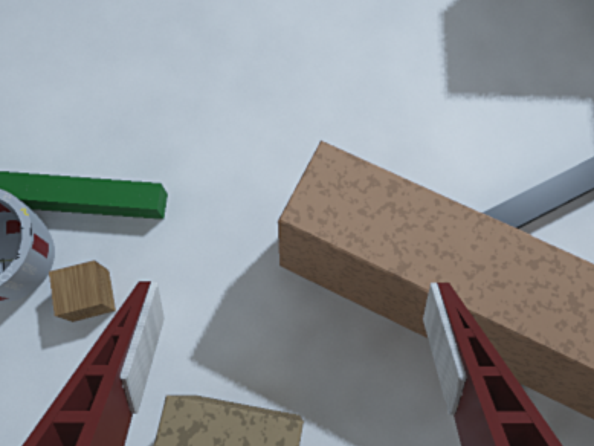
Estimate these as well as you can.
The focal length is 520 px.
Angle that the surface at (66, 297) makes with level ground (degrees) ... 0
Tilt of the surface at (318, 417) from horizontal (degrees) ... 0
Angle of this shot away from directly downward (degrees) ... 18
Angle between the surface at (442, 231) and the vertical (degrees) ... 90
